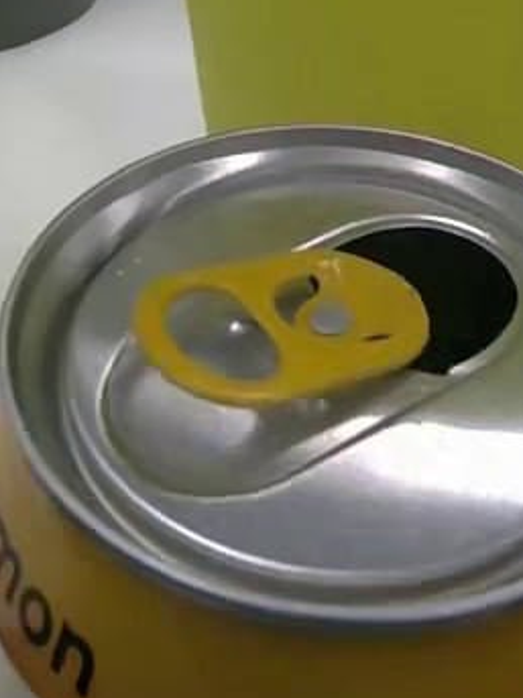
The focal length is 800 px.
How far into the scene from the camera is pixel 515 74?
0.151 meters

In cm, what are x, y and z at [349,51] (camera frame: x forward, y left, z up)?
(16.2, -1.8, 6.2)

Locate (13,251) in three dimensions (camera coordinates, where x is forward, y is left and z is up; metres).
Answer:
(0.283, 0.089, 0.035)

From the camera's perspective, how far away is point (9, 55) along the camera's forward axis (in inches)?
15.20

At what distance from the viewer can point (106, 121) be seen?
34.2cm

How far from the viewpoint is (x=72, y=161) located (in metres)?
0.322

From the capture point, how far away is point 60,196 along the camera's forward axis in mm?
306

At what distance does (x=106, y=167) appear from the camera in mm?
319

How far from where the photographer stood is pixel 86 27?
16.02 inches

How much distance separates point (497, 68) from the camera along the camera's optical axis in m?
0.151

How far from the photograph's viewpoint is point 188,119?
342 millimetres

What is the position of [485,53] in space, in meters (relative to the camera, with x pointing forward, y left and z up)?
(0.150, -0.044, 0.057)

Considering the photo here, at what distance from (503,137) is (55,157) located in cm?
21.4

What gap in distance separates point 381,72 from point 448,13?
0.020 m
